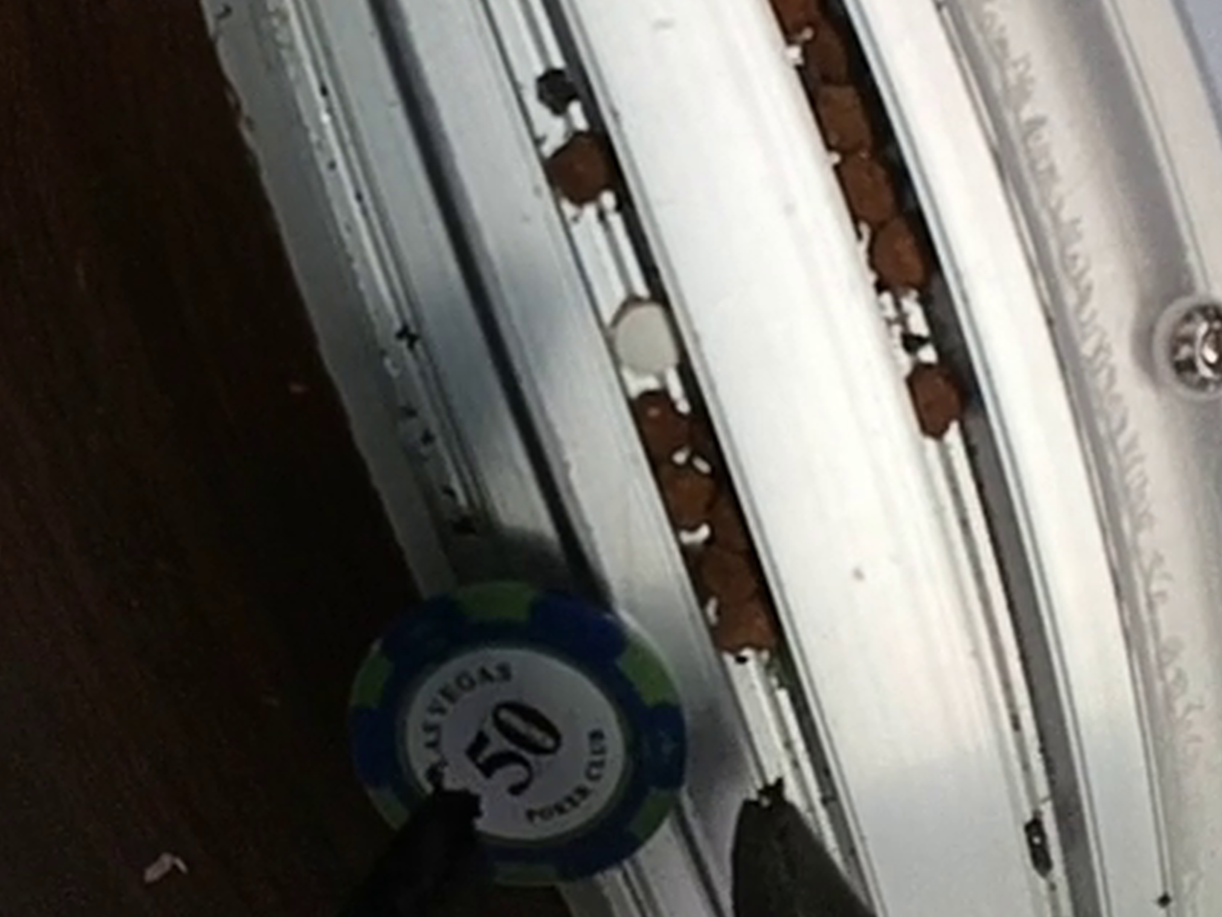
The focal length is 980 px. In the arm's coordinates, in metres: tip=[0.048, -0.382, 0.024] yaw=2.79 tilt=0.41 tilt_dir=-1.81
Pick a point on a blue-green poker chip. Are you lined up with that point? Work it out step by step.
Blue-green poker chip: pixel (506, 692)
Spot straight below the gripper: (610, 803)
Gap right in the image ~ -0.011 m
Gap up in the image ~ 0.014 m
Image right, in the arm's axes = (cos(yaw), sin(yaw)) = (cos(2.79), sin(2.79)) = (-0.939, 0.344)
Image up, in the arm's axes = (-sin(yaw), cos(yaw)) = (-0.344, -0.939)
Move = gap right * image right + gap up * image up = -0.011 * (-0.939, 0.344) + 0.014 * (-0.344, -0.939) = (0.006, -0.017) m
Target = tip + move = (0.048, -0.382) + (0.006, -0.017) = (0.054, -0.399) m
Distance to move = sqrt(0.006**2 + (-0.017)**2) = 0.018 m
Lined up (within 0.02 m)? 0.018 < 0.02, so yes
